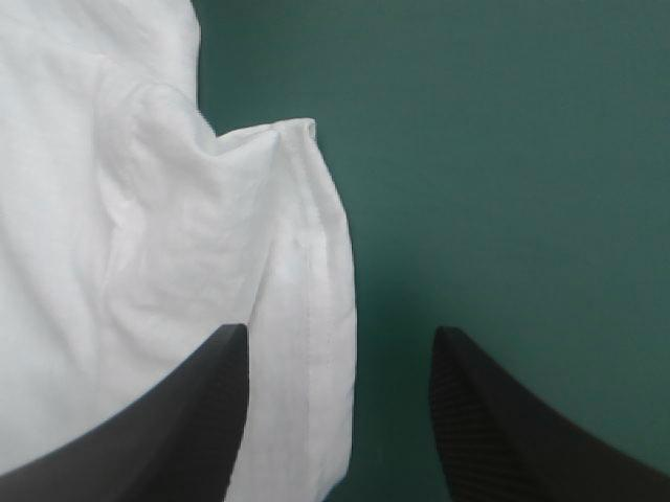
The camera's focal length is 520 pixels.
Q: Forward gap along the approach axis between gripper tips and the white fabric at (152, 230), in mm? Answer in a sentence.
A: Moving straight along its axis, the tool tip reaches the level of the white fabric at (152, 230) after 95mm.
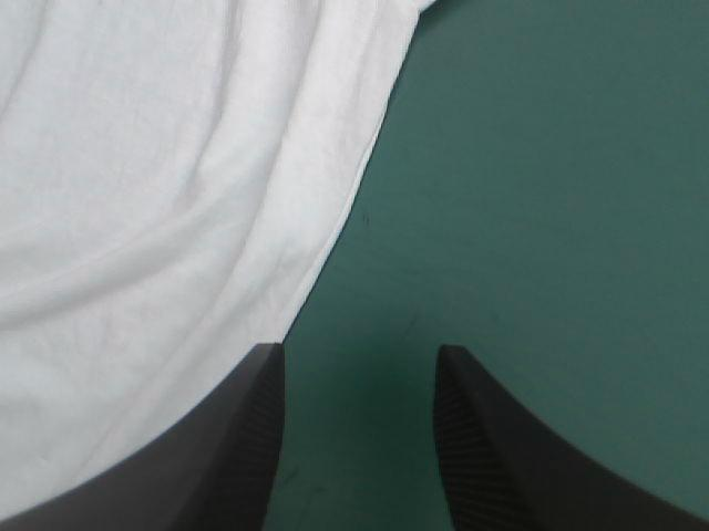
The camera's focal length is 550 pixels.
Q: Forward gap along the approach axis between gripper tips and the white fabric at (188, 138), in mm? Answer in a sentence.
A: Moving straight along its axis, the tool tip reaches the level of the white fabric at (188, 138) after 170mm.
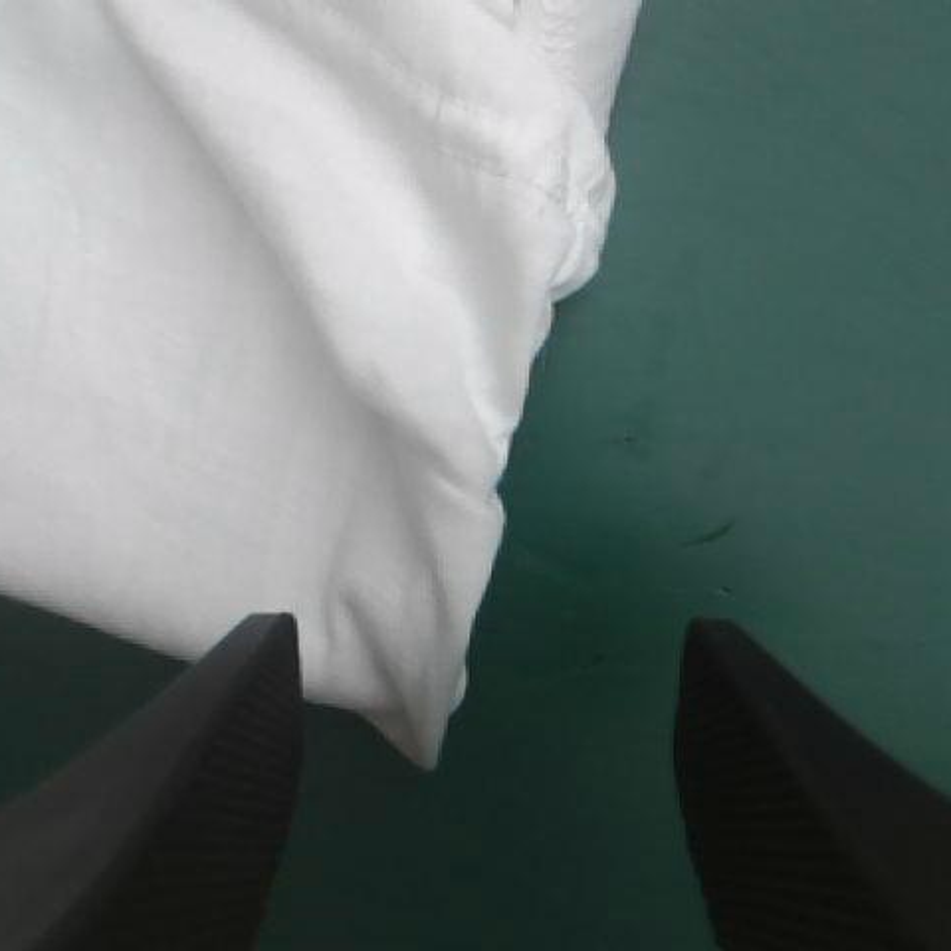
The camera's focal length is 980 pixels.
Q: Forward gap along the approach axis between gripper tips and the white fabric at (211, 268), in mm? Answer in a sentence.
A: Moving straight along its axis, the tool tip reaches the level of the white fabric at (211, 268) after 71mm.
